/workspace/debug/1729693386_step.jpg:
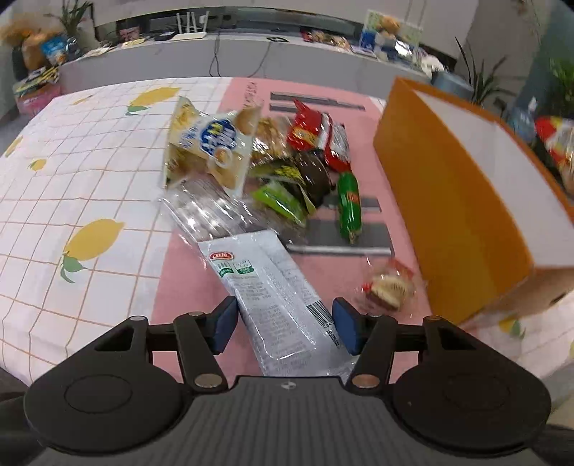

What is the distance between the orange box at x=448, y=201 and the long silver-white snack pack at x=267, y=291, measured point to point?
About 0.164 meters

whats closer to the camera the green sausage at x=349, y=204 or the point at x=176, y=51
The green sausage at x=349, y=204

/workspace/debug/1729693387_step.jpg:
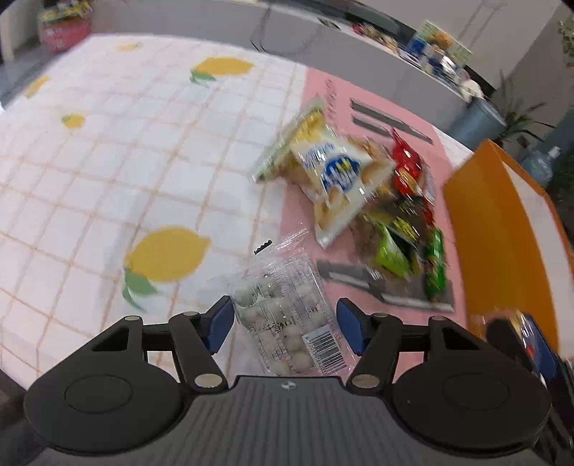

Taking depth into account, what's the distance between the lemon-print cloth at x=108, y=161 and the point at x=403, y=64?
About 1.465 meters

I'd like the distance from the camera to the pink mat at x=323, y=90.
About 0.395 meters

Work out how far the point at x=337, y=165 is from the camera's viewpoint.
About 0.214 meters

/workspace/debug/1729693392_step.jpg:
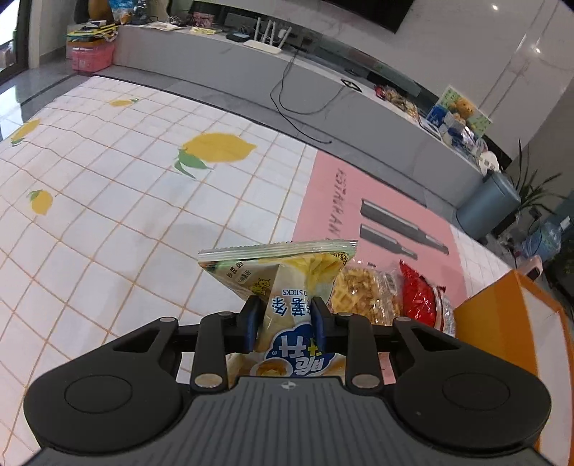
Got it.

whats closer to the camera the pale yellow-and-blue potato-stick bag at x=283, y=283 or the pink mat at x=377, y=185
The pale yellow-and-blue potato-stick bag

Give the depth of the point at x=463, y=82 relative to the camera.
About 1.107 meters

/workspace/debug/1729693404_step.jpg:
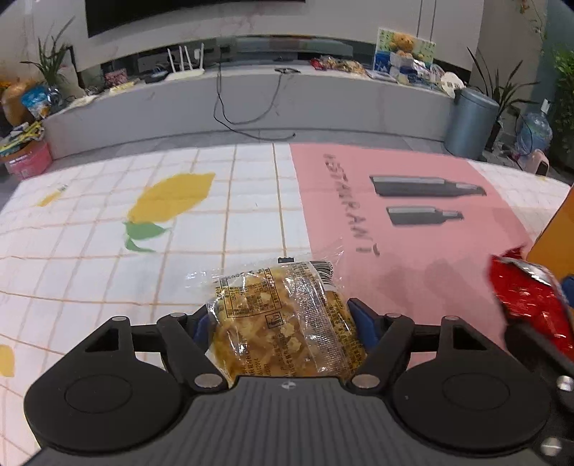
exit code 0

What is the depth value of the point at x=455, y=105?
About 1.126 meters

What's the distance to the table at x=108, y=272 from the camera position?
About 0.189 meters

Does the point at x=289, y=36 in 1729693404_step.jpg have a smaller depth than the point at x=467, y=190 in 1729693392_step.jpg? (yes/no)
Yes

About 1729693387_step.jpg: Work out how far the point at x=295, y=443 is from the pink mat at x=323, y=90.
About 0.459 meters

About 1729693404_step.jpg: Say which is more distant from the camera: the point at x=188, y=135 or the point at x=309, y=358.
The point at x=188, y=135

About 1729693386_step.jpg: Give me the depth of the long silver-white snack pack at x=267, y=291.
About 0.153 meters

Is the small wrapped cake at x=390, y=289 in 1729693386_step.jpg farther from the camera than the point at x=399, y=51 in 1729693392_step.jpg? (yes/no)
No

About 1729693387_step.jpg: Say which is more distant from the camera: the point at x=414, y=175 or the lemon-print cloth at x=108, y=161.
The point at x=414, y=175

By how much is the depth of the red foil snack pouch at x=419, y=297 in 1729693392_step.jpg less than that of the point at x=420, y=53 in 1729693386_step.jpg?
0.971 meters

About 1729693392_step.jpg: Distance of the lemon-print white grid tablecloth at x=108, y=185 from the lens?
About 0.248 meters

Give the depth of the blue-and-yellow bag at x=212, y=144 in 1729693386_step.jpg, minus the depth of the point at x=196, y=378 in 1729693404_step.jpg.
0.171 meters

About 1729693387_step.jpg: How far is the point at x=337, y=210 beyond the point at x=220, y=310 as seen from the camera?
About 0.110 meters

